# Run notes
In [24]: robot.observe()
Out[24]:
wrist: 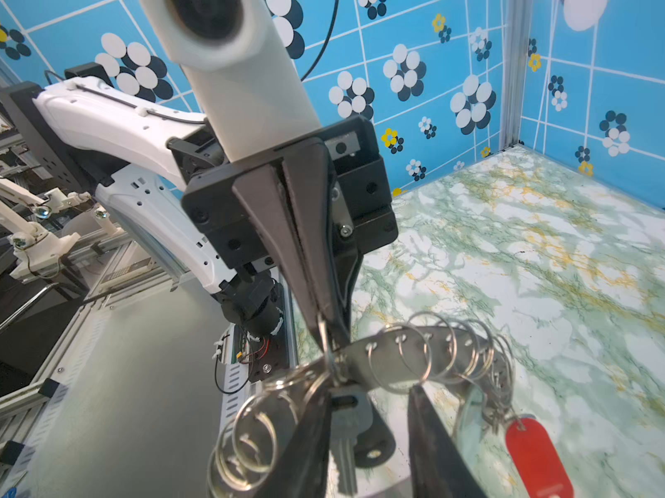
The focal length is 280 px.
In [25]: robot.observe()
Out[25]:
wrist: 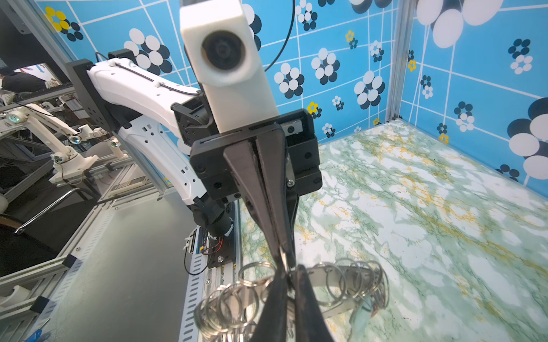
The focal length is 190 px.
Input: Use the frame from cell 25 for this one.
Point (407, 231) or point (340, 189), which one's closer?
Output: Point (407, 231)
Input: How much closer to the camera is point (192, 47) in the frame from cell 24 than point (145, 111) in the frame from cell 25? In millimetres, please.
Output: 213 millimetres
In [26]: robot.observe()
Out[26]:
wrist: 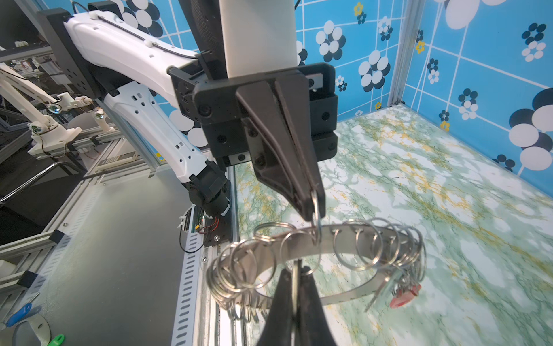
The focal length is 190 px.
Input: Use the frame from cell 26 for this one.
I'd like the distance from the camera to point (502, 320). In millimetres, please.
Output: Approximately 309 millimetres
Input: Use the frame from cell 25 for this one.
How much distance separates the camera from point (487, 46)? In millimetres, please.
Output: Approximately 490 millimetres
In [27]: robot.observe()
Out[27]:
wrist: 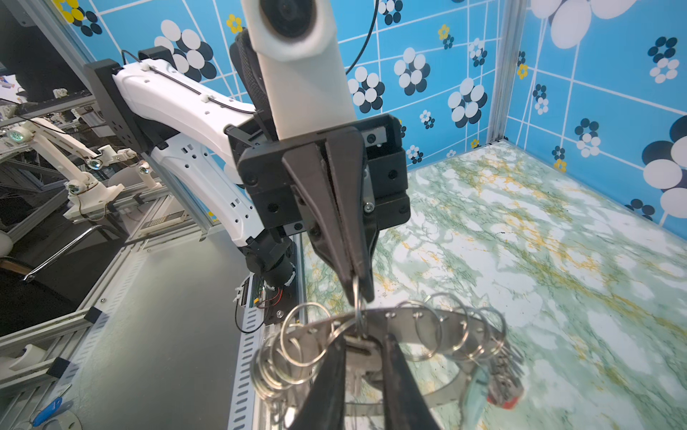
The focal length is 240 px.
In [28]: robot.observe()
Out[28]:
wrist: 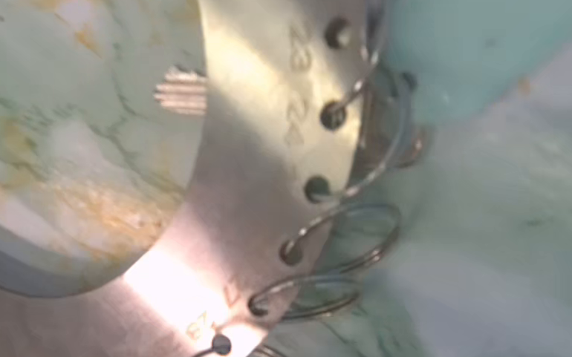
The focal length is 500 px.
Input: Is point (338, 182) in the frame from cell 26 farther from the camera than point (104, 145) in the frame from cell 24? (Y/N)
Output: Y
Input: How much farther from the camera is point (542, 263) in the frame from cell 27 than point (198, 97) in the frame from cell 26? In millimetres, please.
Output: 347 millimetres
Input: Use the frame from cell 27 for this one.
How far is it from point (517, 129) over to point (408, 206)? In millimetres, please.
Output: Approximately 803 millimetres
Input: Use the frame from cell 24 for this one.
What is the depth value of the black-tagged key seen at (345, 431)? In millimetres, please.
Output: Approximately 98 millimetres
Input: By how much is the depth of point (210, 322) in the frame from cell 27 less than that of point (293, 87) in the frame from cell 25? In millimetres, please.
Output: 201 millimetres
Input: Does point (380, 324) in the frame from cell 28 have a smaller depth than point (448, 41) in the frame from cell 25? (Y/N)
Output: Y
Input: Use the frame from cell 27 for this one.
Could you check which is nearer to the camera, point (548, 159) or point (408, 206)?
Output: Point (408, 206)
